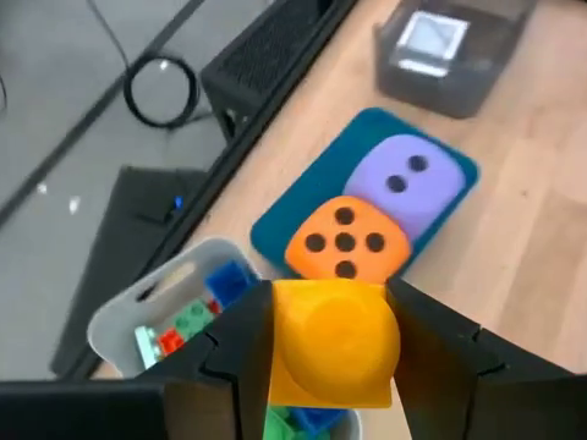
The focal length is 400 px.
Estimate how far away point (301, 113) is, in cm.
47.5
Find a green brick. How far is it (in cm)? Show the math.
Location: (187, 317)
Edges: (176, 330), (207, 308)
Apparent size = √((207 − 176)² + (330 − 308)²) = 38 px
Actual size ≈ 3.4 cm
Distance = focal length × actual size ÷ apparent size = 400 × 3.4 ÷ 38 = 35.8 cm
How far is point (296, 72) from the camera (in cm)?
48.6
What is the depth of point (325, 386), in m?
0.082
